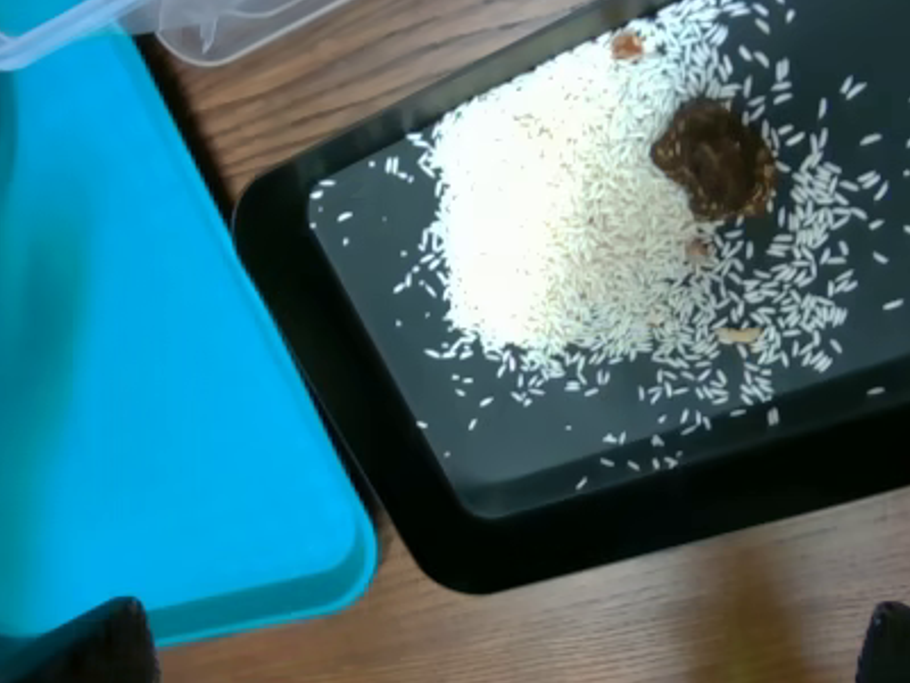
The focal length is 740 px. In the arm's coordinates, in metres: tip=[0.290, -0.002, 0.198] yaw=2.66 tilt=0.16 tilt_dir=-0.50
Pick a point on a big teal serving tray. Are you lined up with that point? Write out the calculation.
Big teal serving tray: pixel (58, 449)
Where the gripper would land: (589, 246)
Error right in the picture ≈ -0.258 m
Error up in the picture ≈ -0.118 m
Picture right, in the arm's axes = (cos(yaw), sin(yaw)) = (cos(2.66), sin(2.66)) = (-0.886, 0.463)
Picture up, in the arm's axes = (-sin(yaw), cos(yaw)) = (-0.463, -0.886)
Move = error right * picture right + error up * picture up = -0.258 * (-0.886, 0.463) + (-0.118) * (-0.463, -0.886) = (0.283, -0.015) m
New position = tip + move = (0.290, -0.002) + (0.283, -0.015) = (0.573, -0.017) m
Distance to move = sqrt(0.283^2 + (-0.015)^2) = 0.283 m
Lined up (within 0.02 m)? 0.283 >= 0.02, so no
